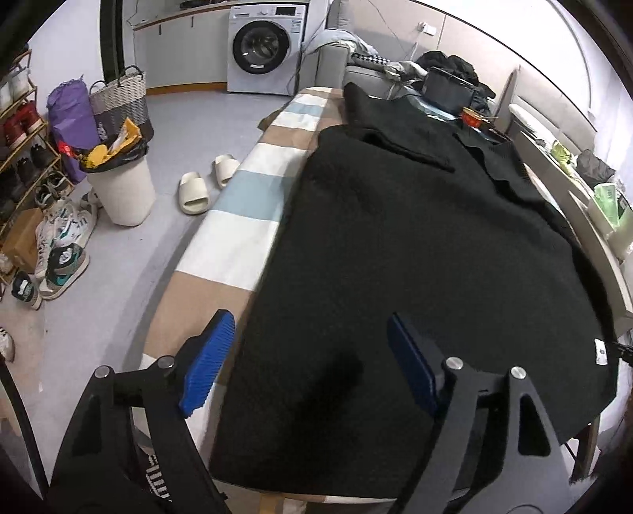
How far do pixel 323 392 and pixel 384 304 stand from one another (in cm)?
8.0

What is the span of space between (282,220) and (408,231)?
12.2cm

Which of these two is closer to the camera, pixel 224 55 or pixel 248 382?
pixel 248 382

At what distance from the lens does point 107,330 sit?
60.1cm

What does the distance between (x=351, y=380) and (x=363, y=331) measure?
36 millimetres

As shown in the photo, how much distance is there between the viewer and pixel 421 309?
17.4 cm

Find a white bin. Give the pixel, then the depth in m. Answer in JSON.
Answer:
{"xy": [122, 189], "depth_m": 0.719}

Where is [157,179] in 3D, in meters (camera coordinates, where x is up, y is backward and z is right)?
(0.374, -1.076, -0.798)

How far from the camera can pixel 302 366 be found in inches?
5.49

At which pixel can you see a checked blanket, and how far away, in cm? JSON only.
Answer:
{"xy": [237, 221], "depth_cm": 22.4}

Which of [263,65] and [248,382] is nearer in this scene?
[248,382]

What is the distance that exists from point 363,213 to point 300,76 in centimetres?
211.5

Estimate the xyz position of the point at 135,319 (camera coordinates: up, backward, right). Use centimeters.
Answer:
(-23.3, -65.3, -58.3)

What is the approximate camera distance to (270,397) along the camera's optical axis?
0.125 m

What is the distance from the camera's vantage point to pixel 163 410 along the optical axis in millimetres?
50

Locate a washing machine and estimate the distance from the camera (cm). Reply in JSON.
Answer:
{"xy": [265, 47], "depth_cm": 158.5}

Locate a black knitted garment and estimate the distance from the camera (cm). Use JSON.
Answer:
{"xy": [415, 257], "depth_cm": 20.3}

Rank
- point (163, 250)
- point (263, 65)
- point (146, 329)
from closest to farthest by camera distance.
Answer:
1. point (146, 329)
2. point (163, 250)
3. point (263, 65)

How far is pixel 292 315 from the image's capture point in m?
0.163

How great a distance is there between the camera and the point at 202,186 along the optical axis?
3.164 feet

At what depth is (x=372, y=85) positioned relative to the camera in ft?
4.992
